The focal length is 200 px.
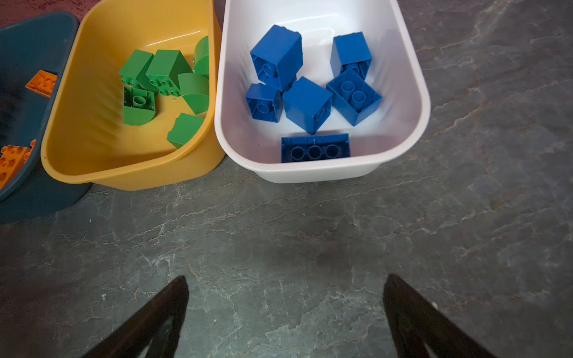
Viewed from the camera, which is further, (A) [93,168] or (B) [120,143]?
(B) [120,143]

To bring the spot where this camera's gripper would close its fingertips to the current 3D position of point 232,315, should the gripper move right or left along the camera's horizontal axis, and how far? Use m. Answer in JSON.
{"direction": "left", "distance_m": 0.042}

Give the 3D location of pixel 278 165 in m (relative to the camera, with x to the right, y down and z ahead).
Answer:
(-0.003, -0.005, 0.143)

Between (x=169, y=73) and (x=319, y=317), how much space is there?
28.2cm

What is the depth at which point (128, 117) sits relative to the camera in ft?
0.797

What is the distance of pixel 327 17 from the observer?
0.885ft

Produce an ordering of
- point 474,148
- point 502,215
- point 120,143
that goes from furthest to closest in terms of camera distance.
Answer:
point 120,143, point 474,148, point 502,215

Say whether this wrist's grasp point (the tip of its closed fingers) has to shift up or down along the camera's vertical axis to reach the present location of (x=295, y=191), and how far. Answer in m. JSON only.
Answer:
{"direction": "up", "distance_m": 0.034}

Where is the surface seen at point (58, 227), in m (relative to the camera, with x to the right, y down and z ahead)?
(-0.252, 0.057, 0.226)

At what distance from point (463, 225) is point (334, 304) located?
0.421 ft

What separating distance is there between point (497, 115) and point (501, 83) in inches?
1.58

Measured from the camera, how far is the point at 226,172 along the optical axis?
0.726ft

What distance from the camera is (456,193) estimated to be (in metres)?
0.183

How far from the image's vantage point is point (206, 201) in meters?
0.213

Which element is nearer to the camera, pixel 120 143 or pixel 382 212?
pixel 382 212

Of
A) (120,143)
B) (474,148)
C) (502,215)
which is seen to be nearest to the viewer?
(502,215)

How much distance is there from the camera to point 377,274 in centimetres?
17.0

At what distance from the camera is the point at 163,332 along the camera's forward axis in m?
0.082

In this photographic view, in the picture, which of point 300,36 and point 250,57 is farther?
point 250,57

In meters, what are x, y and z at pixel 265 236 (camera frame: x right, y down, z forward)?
(-0.016, 0.056, 0.193)

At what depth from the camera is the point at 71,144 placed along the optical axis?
0.198 m

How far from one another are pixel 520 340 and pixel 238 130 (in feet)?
0.866

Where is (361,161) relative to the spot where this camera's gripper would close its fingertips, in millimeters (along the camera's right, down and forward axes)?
(54, -58, 42)

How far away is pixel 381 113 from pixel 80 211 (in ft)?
1.138

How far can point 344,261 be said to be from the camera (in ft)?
0.580

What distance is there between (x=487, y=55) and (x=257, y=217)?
307 millimetres

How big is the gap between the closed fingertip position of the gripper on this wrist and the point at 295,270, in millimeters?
91
